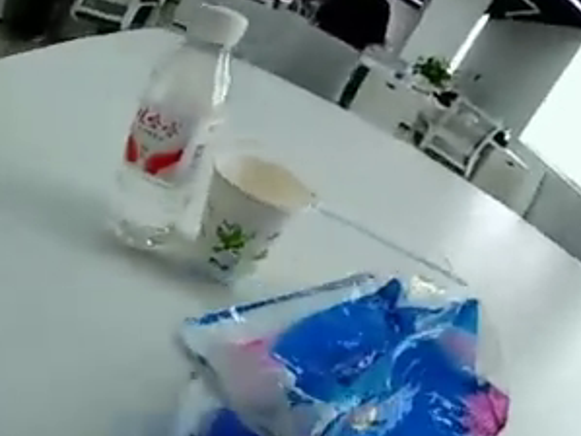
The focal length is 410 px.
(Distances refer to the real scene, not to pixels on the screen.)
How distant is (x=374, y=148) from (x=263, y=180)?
1.843 ft

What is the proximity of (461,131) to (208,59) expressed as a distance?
3250 mm

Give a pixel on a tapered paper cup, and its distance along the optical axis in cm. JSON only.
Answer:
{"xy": [247, 215], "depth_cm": 26.5}

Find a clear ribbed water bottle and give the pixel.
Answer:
(170, 131)

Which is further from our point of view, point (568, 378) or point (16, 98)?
point (568, 378)

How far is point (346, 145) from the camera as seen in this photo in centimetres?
74.8

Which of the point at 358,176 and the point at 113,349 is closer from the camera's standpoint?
the point at 113,349

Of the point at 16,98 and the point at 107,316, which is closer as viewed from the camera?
the point at 107,316

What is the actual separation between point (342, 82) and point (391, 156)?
0.37m

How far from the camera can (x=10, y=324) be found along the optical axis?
0.19m

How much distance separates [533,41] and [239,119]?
546.5 cm

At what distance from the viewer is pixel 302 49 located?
41.84 inches

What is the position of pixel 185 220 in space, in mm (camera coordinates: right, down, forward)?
(-90, 1, 346)

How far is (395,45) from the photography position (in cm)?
533.2

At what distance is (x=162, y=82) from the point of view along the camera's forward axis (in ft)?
0.78

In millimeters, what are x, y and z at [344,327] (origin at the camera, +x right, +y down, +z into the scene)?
(20, 41, 149)

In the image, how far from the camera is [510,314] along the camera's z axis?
498 millimetres

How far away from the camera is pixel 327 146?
2.261 feet

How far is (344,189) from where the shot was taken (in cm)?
56.2

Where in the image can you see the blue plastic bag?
(354, 384)
